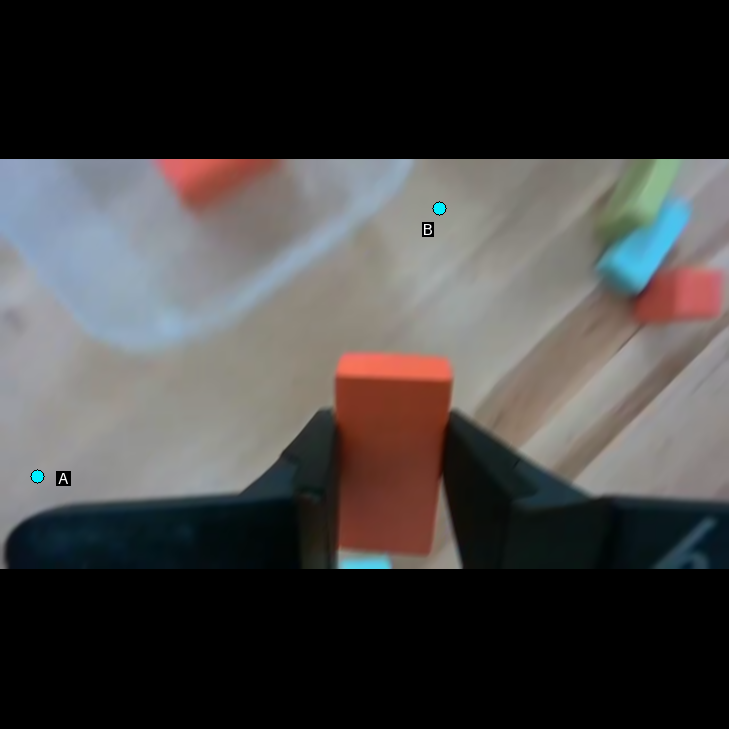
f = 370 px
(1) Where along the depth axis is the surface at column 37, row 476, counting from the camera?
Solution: 19.5 cm
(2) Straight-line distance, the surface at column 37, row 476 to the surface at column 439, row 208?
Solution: 27.1 cm
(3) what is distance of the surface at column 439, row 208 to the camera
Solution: 22.4 cm
